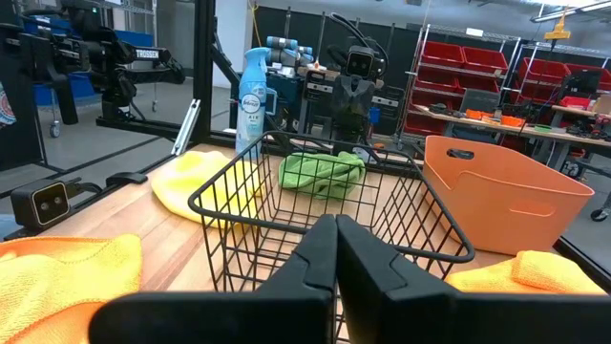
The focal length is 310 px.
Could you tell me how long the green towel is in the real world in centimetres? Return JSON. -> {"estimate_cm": 15.0}
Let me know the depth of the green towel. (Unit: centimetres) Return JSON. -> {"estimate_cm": 56.8}
